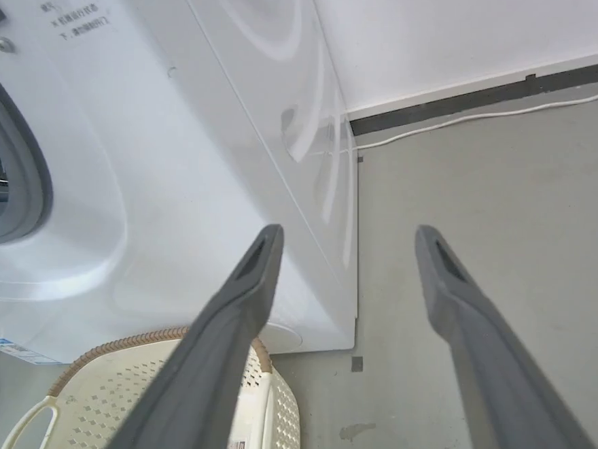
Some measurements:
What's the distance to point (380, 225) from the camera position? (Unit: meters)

0.598

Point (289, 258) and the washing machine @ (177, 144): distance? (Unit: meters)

0.133

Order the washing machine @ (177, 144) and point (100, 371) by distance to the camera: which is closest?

washing machine @ (177, 144)

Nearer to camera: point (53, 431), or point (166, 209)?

point (166, 209)

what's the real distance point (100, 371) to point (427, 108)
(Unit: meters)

0.744

